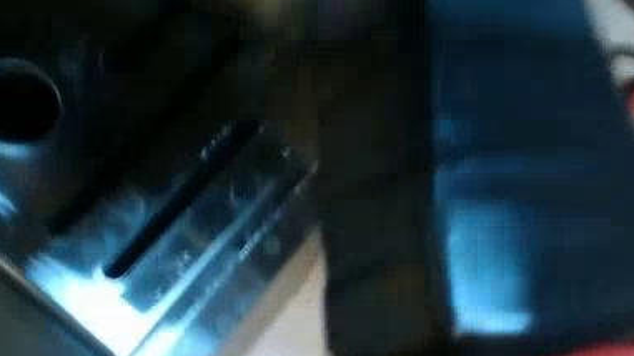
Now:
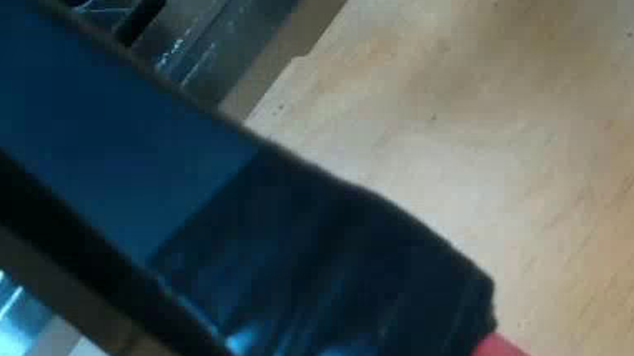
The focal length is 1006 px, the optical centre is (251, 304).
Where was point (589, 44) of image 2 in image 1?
out of view
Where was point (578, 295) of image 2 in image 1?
out of view
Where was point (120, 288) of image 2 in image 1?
moved
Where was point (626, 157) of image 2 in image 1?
out of view
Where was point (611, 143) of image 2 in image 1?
out of view
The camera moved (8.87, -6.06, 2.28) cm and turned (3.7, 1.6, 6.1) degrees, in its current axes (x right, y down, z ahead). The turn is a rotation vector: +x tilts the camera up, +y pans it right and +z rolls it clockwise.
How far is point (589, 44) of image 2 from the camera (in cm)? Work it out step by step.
Match in image 1: out of view, so can't triangulate
Depth ≈ 37.7 cm
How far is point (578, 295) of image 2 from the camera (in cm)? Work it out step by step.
Match in image 1: out of view, so can't triangulate
Depth ≈ 34.3 cm
